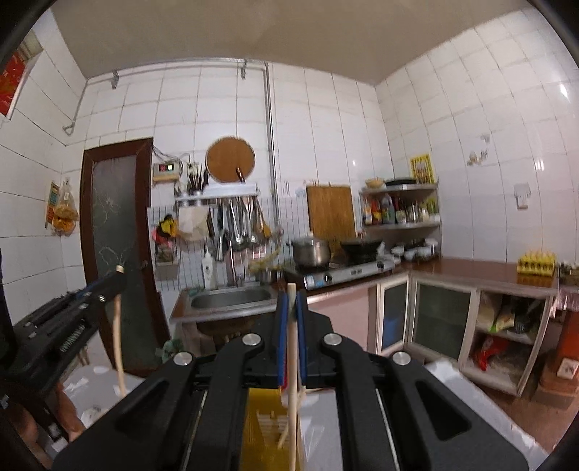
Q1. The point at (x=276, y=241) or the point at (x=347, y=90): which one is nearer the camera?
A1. point at (x=276, y=241)

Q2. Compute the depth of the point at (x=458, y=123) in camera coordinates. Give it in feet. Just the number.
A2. 4.3

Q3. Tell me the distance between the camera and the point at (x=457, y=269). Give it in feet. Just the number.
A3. 4.0

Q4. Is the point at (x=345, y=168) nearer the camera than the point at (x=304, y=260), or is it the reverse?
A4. point at (x=304, y=260)

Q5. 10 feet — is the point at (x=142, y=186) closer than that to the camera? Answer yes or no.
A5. Yes.

